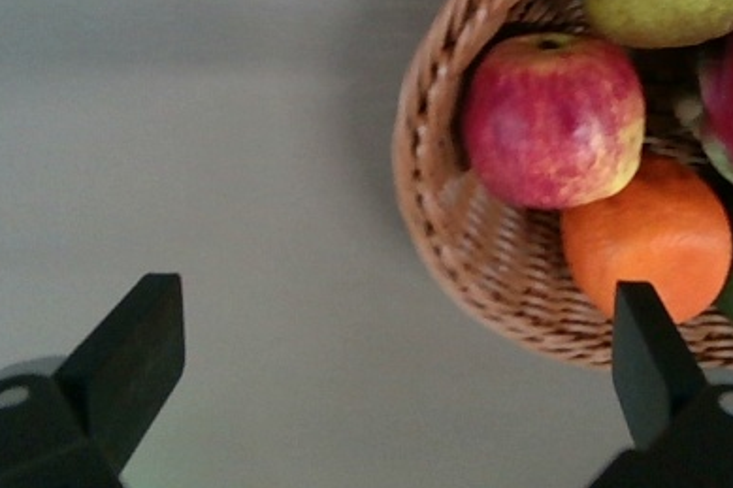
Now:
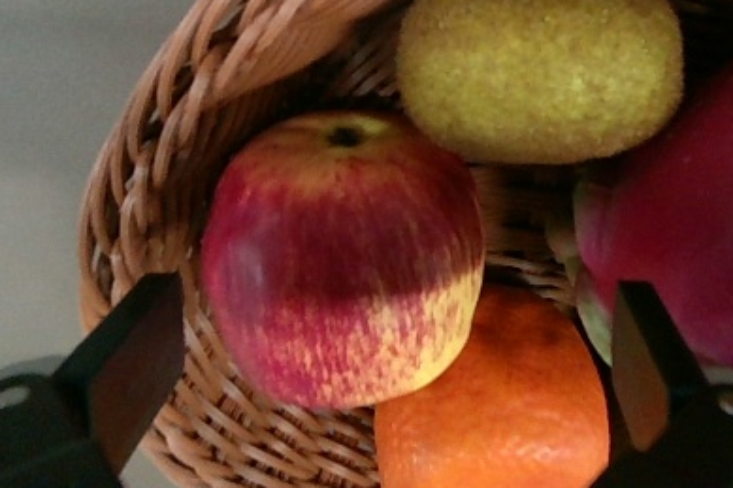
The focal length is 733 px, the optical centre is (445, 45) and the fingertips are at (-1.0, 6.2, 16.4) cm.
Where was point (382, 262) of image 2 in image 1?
[593, 108]
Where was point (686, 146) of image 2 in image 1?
out of view
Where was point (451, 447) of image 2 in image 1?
[631, 238]
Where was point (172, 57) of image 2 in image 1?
out of view
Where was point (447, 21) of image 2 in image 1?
out of view
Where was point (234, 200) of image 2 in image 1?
[494, 83]
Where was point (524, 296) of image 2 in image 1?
[659, 156]
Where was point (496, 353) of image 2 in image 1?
[650, 183]
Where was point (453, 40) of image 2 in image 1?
out of view
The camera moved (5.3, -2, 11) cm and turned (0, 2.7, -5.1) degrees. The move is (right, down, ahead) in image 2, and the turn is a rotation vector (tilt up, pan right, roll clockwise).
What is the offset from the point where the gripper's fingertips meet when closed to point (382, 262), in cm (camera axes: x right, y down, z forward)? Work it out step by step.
In image 1: (593, 108)
Lens distortion: small
Without the rotation = (593, 108) rotated by (0, -2.7, 5.1) degrees = (551, 119)
Shift in x = 551 - 382 = 169 px
Pixels from centre = 551 - 445 = 106 px
Depth = (focal length * move right - pixels from centre * move ahead) / shift = (733 * 5.3 - 106 * 11) / 169 = (3884.9 - 1166) / 169 = 2718.9 / 169 = 16.1 cm
Right of the camera = (x - centre x) * depth / focal length = (382 - 445) * 16.1 / 733 = -1.4 cm
Down from the camera = (y - centre y) * depth / focal length = (262 - 45) * 16.1 / 733 = 4.8 cm
Offset = (right, down, depth) - fingertips = (-1.4, 4.8, 16.1) - (-1.0, 6.2, 16.4) = (-0.4, -1.4, -0.3) cm
Between the fingers? maybe
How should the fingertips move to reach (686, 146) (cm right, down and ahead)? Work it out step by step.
In image 1: out of view, so can't triangulate
Depth ≈ 16.0 cm
Right of the camera = (x - centre x) * depth / focal length = (686 - 445) * 16.0 / 733 = 5.3 cm
Down from the camera = (y - centre y) * depth / focal length = (146 - 45) * 16.0 / 733 = 2.2 cm
Offset = (right, down, depth) - fingertips = (5.3, 2.2, 16.0) - (-1.0, 6.2, 16.4) = (6.3, -4.0, -0.4) cm
Between the fingers? no
